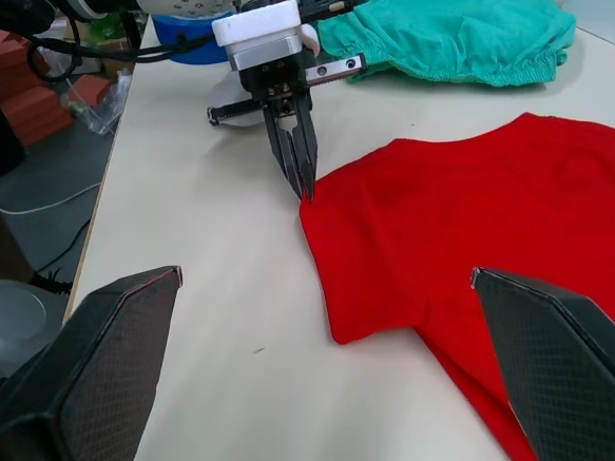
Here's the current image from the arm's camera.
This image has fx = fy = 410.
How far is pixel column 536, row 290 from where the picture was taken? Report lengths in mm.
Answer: 76 mm
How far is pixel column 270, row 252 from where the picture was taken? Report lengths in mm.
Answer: 266 mm
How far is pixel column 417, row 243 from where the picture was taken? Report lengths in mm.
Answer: 266 mm
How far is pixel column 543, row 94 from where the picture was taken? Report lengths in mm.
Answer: 405 mm
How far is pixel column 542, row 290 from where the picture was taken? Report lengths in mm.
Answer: 76 mm
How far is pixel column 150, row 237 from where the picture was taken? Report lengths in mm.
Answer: 281 mm
